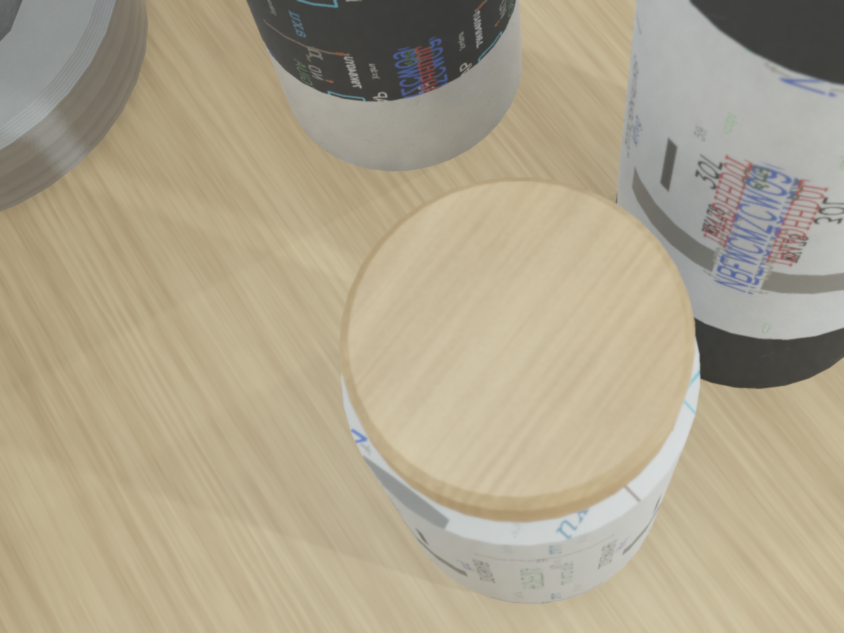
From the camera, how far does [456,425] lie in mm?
201

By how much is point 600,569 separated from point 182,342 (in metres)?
0.142

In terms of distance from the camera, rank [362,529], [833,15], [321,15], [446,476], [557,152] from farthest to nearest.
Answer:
[557,152] → [362,529] → [321,15] → [446,476] → [833,15]

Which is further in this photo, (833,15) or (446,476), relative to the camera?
(446,476)

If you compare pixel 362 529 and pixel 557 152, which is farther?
pixel 557 152

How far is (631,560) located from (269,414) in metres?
0.108

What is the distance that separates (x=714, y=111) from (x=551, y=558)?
92 millimetres

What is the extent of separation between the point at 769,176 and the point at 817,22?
0.046 m

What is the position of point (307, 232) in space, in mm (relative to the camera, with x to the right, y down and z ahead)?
(-35, -25, 345)

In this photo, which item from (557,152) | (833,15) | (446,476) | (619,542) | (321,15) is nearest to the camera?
(833,15)

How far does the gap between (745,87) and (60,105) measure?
21.9 cm

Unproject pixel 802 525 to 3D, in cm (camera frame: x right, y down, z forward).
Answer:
(9.9, 5.4, 29.8)

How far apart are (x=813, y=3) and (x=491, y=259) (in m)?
0.074

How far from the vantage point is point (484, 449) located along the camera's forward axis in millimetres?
199

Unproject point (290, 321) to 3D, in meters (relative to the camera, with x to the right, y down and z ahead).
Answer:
(-0.039, 0.002, 0.335)

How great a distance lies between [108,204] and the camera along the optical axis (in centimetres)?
35.7

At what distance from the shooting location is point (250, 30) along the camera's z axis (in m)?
0.375

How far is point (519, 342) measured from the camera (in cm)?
20.6

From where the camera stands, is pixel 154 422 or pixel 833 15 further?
pixel 154 422

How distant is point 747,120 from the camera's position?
0.195 meters

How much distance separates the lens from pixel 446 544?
9.19 inches

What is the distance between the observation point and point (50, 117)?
1.101ft

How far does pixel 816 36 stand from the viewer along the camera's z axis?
16.7cm
